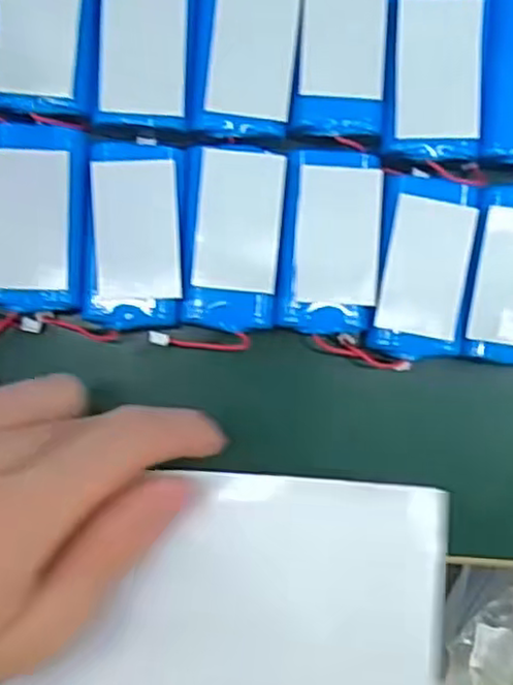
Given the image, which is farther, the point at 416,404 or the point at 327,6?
the point at 416,404

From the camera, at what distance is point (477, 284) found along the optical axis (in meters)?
0.274

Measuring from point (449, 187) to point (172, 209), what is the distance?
4.18 inches

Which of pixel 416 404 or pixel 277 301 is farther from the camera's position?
pixel 416 404

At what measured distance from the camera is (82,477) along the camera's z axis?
0.204 meters

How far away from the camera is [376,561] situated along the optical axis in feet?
0.653

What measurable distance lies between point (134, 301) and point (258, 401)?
7.1cm

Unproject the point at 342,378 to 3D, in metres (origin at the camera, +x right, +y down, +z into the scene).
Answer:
(0.037, 0.016, 0.305)

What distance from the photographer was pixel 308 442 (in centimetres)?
30.6

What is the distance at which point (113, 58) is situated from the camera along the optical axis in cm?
26.6

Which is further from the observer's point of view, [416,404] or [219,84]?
[416,404]

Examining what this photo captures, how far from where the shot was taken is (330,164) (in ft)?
0.908

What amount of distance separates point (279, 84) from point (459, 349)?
0.121m

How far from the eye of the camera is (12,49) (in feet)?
0.874

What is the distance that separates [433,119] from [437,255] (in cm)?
5.0

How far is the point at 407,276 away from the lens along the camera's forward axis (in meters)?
0.273

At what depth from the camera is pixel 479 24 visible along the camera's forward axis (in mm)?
270

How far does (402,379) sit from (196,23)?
161 mm

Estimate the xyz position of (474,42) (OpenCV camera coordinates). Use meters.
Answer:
(0.080, -0.110, 0.271)

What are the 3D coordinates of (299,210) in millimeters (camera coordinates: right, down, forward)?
(16, -49, 272)
